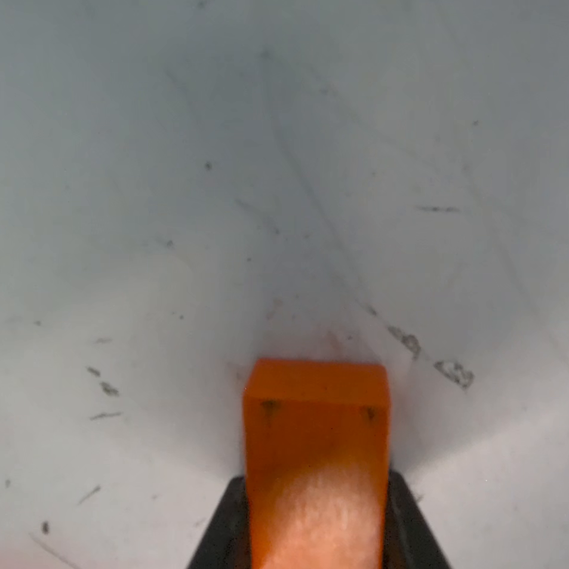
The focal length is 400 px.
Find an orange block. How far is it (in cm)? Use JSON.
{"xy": [314, 409], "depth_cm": 7.5}
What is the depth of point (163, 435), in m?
0.100
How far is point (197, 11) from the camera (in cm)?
7.3
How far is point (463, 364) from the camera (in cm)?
8.5
